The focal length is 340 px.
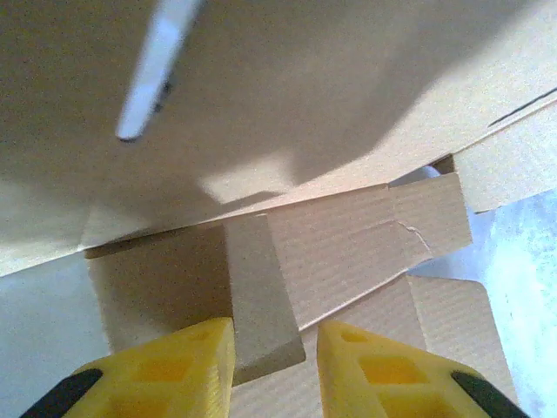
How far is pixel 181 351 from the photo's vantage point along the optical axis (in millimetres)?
72

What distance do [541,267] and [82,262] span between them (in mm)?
378

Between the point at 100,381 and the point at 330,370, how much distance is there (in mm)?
47

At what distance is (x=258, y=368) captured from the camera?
0.106 m

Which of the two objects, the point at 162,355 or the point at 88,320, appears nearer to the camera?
the point at 162,355

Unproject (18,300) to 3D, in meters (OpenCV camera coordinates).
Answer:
(-0.062, 0.022, 0.083)

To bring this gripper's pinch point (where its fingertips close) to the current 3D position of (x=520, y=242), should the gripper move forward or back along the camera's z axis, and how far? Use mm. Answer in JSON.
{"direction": "forward", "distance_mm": 201}

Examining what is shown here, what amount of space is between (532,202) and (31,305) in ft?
1.338

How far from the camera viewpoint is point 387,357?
0.232ft

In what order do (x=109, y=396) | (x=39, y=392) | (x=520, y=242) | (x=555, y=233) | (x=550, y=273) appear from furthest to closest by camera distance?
(x=555, y=233) → (x=550, y=273) → (x=520, y=242) → (x=39, y=392) → (x=109, y=396)

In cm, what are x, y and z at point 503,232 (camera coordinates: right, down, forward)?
(19.0, 1.7, 27.8)

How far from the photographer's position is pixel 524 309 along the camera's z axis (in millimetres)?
272

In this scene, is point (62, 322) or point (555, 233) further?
point (555, 233)

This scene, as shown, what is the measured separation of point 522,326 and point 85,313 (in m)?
0.304

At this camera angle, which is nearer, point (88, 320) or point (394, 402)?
point (394, 402)

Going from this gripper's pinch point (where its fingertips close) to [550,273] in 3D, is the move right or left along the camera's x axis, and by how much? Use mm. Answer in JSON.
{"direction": "right", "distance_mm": 269}

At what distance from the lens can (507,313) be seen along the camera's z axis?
0.824 feet

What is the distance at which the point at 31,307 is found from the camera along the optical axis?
84mm

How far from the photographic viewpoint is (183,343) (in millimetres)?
76

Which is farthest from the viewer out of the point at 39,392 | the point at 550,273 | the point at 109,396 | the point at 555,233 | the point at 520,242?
the point at 555,233

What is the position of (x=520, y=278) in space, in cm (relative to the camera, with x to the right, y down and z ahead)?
(20.4, 5.5, 27.9)

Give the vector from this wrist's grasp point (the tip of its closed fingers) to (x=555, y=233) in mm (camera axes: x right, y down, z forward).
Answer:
(305, -11, 272)

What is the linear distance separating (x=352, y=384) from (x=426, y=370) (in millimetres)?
16

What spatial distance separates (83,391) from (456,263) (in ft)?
0.727

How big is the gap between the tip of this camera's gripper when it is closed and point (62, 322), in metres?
0.056

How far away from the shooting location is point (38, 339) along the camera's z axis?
0.275ft

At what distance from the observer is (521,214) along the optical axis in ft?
1.027
